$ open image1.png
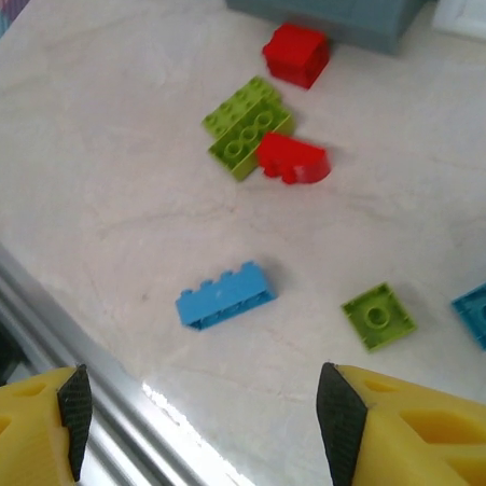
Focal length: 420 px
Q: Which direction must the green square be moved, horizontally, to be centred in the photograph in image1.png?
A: Left
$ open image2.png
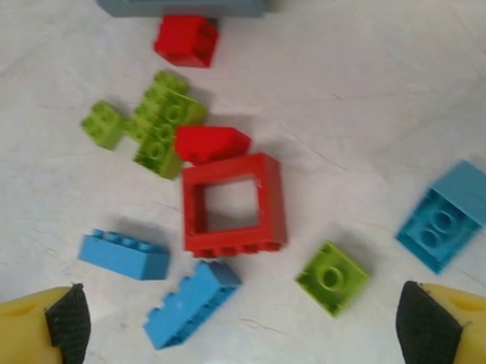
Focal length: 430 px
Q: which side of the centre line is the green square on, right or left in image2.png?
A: Left
